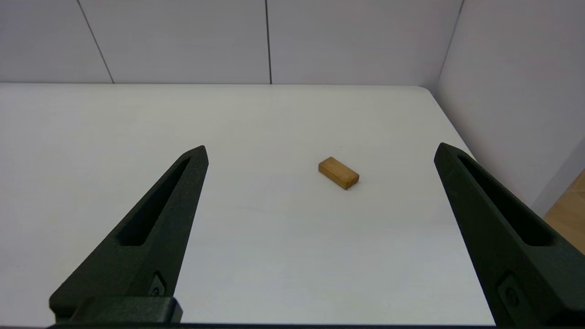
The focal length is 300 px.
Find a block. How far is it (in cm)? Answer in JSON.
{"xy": [334, 169], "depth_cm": 44.2}
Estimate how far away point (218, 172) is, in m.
0.46
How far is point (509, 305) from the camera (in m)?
0.08
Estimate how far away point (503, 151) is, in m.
0.45
